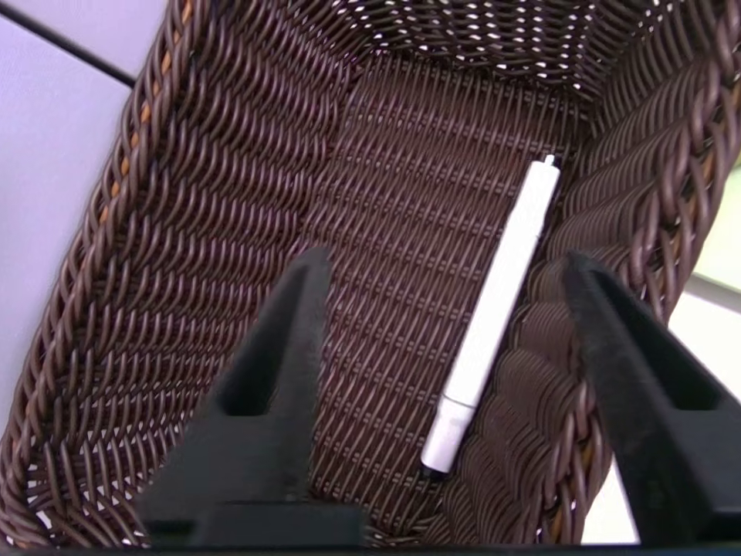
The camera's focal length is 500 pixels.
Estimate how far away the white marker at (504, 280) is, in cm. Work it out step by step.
Actual size ≈ 16.0 cm
Edges: (432, 471), (552, 155)
Apparent size = sqrt((552 - 432)^2 + (471 - 155)^2) = 338 px
Distance from the camera = focal length * actual size / apparent size = 500 * 16.0 / 338 = 23.7 cm
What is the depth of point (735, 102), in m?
0.137
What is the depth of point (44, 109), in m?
0.167
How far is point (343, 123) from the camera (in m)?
0.271
